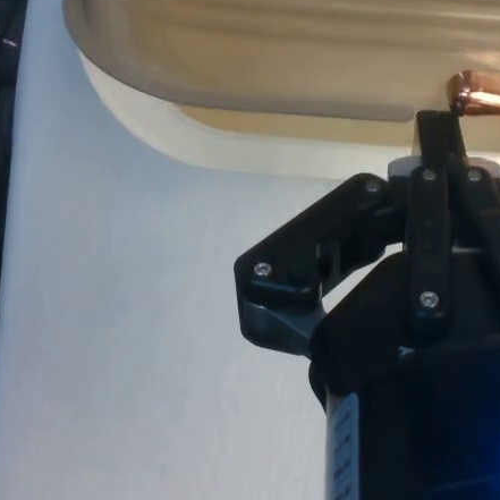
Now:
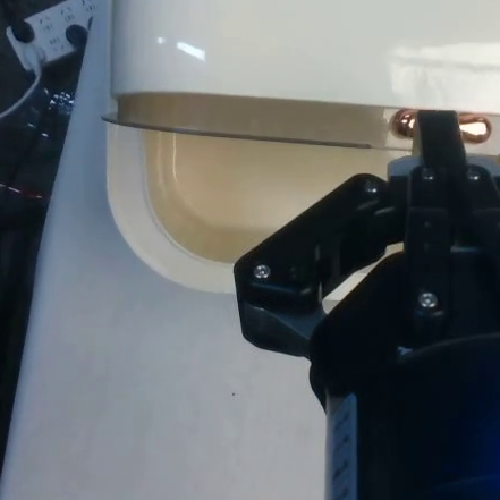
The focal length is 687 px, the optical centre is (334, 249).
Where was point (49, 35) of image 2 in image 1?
out of view
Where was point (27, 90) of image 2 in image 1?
out of view
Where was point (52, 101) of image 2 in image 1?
out of view
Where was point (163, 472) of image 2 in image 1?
[170, 366]
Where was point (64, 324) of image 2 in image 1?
[46, 201]
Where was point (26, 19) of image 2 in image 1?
out of view
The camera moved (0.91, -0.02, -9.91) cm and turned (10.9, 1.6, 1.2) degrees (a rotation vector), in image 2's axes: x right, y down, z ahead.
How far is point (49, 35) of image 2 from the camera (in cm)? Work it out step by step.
Same point in image 1: out of view, so can't triangulate
Estimated depth ≈ 127.4 cm
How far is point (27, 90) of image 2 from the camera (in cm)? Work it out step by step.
Same point in image 1: out of view, so can't triangulate
Estimated depth ≈ 130.7 cm
